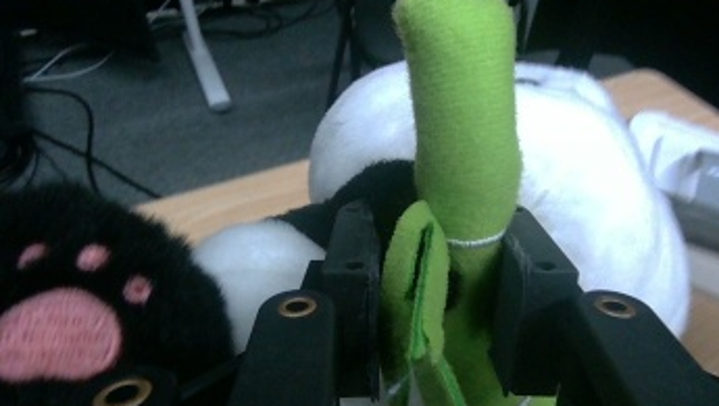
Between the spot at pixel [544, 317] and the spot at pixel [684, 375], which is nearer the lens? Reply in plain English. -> The spot at pixel [684, 375], it seems.
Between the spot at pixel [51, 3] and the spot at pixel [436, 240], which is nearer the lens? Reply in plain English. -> The spot at pixel [436, 240], it seems.
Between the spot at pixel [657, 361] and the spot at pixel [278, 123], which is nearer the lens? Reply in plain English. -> The spot at pixel [657, 361], it seems.
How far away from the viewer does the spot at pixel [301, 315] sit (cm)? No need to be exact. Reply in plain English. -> Approximately 7 cm.
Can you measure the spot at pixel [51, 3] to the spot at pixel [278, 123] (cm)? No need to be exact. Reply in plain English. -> I get 81 cm.
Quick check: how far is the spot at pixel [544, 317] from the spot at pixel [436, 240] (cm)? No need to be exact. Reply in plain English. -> Close to 2 cm.
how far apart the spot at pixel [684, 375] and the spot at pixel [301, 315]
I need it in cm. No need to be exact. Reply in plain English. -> They're about 5 cm apart.
